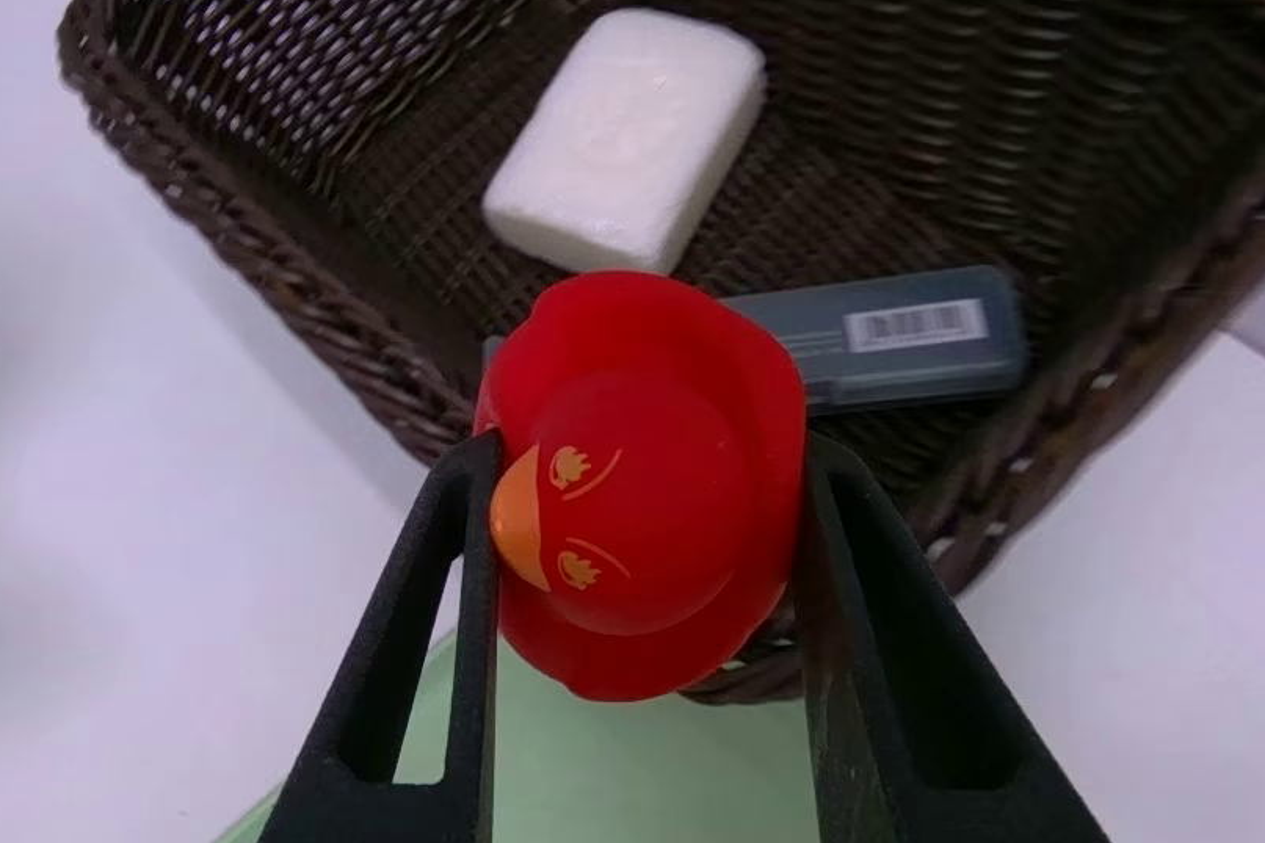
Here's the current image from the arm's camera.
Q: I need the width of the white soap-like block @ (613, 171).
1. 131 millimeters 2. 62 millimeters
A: 2.
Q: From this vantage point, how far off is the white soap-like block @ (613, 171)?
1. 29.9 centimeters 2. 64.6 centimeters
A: 1.
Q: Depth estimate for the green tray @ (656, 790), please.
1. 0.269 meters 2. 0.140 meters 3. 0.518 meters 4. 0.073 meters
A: 1.
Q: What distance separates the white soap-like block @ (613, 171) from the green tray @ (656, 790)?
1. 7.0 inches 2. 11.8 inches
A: 1.
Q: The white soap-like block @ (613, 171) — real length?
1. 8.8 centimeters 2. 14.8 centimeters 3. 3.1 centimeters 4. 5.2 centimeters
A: 1.
